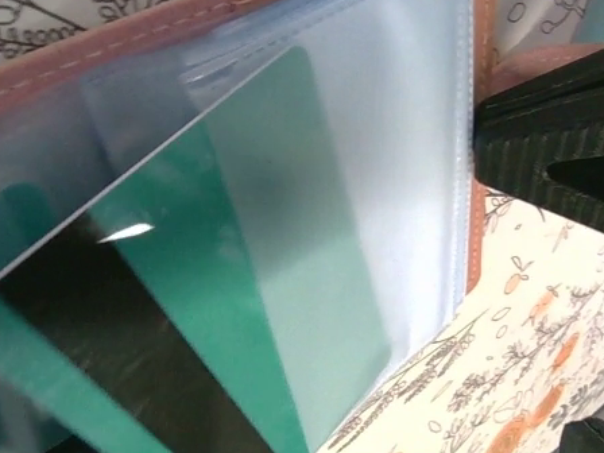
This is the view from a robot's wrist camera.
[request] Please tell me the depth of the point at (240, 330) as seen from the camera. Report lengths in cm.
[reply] 9.5
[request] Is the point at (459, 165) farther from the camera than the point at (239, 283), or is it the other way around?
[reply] point at (459, 165)
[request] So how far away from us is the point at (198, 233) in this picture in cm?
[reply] 8.1
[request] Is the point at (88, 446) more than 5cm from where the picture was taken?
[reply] Yes
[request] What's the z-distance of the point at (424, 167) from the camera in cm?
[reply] 11.7
